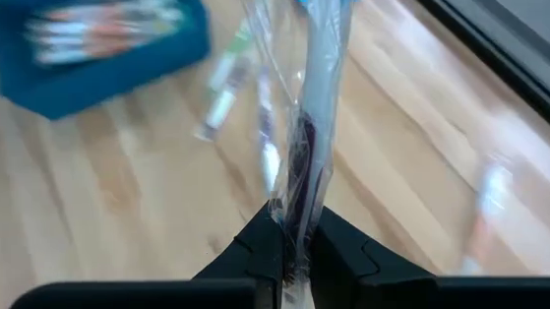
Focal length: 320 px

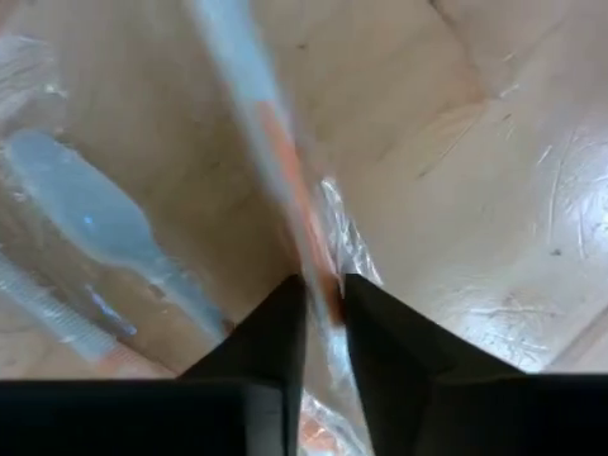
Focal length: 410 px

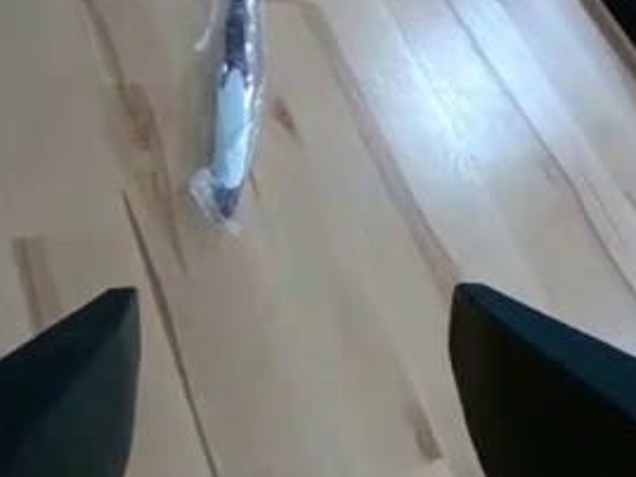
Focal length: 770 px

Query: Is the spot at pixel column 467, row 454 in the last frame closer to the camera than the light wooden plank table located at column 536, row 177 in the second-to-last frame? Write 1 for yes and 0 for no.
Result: 0
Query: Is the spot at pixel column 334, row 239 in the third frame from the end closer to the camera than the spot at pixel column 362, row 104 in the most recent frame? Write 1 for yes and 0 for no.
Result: 1
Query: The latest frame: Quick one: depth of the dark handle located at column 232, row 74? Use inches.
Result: about 12.8 in
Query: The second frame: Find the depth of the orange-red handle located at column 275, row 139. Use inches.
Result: about 3.4 in
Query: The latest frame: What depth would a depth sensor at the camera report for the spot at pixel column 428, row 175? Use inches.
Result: about 14.1 in
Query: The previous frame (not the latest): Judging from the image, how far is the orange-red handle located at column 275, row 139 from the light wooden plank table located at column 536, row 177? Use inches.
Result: about 2.7 in
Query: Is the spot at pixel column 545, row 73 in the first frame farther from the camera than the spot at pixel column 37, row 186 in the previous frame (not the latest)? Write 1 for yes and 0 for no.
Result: 1
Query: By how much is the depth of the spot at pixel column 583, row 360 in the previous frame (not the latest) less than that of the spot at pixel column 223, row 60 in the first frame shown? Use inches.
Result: 11.8 in
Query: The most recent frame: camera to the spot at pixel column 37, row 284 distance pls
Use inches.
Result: about 9.8 in
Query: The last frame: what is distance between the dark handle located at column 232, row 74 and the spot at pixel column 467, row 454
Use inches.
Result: about 7.0 in
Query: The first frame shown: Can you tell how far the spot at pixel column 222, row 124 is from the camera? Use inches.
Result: about 15.5 in
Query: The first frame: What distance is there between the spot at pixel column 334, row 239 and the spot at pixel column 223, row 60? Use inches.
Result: about 15.5 in
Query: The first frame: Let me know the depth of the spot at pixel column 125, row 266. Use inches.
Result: about 13.0 in
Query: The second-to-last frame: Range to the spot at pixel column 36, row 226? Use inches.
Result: about 3.1 in
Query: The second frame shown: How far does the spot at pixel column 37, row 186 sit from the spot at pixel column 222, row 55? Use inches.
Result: about 1.7 in
